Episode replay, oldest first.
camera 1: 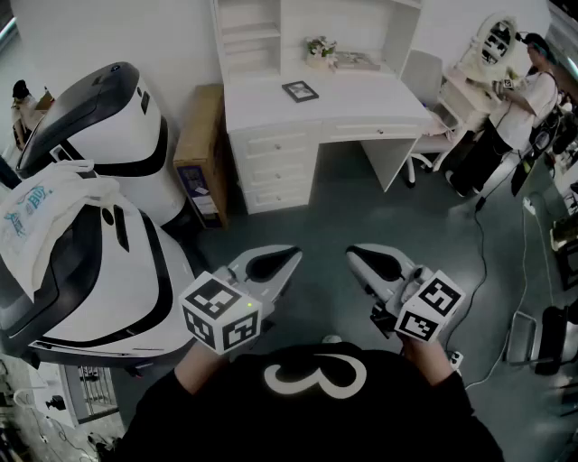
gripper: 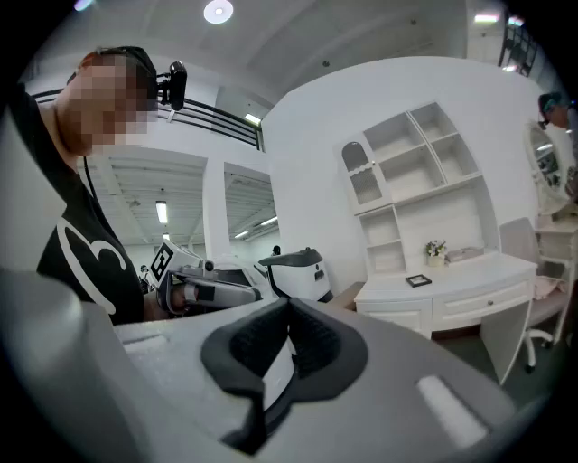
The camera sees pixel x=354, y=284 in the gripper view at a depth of 115.3cm.
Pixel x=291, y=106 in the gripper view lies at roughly 179.9cm from the camera.
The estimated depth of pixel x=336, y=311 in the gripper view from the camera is 8.1cm.
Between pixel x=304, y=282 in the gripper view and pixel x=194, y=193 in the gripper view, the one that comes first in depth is pixel x=304, y=282 in the gripper view.
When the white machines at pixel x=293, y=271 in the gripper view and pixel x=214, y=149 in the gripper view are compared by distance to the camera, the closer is the white machines at pixel x=293, y=271 in the gripper view.
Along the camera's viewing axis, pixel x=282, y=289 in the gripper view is 100.7cm out.
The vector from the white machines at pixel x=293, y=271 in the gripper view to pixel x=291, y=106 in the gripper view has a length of 249.5cm.
